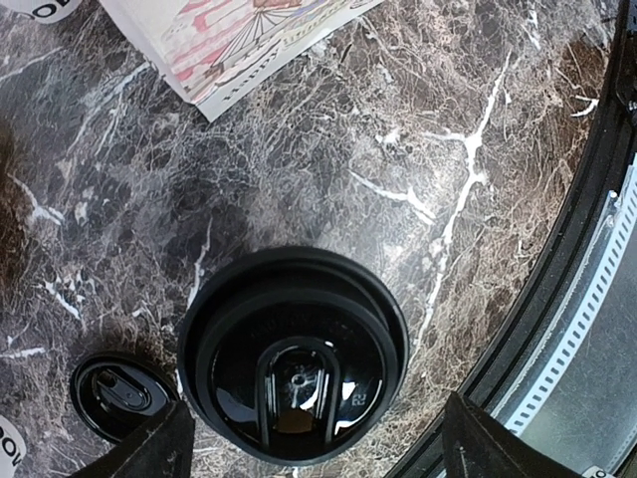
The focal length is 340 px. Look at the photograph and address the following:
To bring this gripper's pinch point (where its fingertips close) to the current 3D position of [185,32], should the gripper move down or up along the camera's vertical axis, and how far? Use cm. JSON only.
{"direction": "up", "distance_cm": 12.0}

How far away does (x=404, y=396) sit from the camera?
25.2cm

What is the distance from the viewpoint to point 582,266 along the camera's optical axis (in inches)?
10.19

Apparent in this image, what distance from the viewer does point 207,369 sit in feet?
0.35

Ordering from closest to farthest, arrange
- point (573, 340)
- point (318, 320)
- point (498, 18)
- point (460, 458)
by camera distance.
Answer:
point (460, 458), point (318, 320), point (498, 18), point (573, 340)

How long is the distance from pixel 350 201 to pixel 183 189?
0.365 ft

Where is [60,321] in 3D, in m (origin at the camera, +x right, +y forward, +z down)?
(-0.194, 0.212, 0.063)

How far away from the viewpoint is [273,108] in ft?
0.70

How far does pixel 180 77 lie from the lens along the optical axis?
11.7cm

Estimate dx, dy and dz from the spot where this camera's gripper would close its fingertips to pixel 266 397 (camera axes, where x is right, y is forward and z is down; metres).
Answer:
(-0.018, 0.020, 0.002)

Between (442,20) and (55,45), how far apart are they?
0.30m

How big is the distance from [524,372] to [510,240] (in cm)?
13.4

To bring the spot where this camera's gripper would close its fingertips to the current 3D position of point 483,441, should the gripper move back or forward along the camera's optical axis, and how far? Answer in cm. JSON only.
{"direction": "back", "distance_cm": 2.7}

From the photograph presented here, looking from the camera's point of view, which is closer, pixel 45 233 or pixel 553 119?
pixel 45 233

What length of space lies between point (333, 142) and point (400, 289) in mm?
113

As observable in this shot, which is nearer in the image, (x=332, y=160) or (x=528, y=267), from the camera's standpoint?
(x=332, y=160)

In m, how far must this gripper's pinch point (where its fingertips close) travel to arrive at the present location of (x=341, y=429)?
0.04

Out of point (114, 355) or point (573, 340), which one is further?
point (573, 340)

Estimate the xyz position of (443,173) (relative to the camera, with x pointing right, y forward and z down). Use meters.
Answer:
(0.096, 0.232, -0.048)

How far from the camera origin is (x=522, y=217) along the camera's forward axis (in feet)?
0.80

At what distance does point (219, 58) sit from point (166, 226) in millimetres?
125

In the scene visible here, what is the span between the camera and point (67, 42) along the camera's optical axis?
7.26 inches

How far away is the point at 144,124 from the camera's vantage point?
0.20 metres

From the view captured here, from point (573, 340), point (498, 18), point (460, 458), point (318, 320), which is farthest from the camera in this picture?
point (573, 340)

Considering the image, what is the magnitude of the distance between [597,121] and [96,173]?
44.8cm

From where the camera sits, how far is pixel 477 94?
227 millimetres

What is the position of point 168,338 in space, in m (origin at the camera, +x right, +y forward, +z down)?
(-0.101, 0.224, 0.070)
